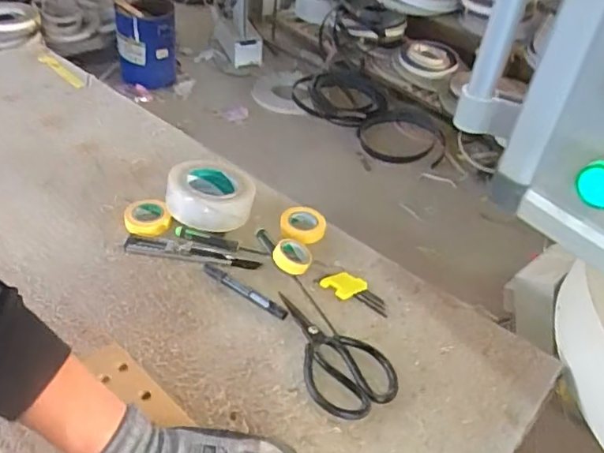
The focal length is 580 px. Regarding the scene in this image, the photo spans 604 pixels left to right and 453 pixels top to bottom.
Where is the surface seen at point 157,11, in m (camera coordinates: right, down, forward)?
(-0.600, -0.894, 2.393)

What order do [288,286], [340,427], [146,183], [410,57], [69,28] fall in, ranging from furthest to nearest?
[410,57]
[69,28]
[146,183]
[288,286]
[340,427]

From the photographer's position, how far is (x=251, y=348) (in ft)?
2.207

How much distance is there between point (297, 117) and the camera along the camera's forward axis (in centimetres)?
270.0

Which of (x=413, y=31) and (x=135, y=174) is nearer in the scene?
(x=135, y=174)

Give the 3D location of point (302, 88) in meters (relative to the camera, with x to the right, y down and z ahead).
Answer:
(0.004, -0.662, 2.768)

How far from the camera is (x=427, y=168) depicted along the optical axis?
98.80 inches

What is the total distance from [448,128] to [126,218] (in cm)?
205.0

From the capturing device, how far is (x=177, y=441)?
0.502 meters

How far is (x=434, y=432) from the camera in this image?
0.609 meters

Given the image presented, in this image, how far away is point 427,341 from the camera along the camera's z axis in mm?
704

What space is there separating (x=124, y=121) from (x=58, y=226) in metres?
0.291

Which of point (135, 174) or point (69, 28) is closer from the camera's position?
point (135, 174)

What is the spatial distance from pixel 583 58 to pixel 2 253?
2.294 feet

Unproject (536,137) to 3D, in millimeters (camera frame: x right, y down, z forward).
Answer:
(152, -58, 374)

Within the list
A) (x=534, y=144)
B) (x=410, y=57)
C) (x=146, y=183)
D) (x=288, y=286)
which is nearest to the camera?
(x=534, y=144)

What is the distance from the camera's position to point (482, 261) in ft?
7.602

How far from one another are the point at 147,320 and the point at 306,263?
0.713ft

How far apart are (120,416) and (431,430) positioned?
322mm

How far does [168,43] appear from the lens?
2545 mm

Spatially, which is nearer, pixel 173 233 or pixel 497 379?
pixel 497 379

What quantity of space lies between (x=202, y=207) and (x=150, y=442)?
36.4 centimetres

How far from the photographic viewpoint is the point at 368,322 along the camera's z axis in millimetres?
718
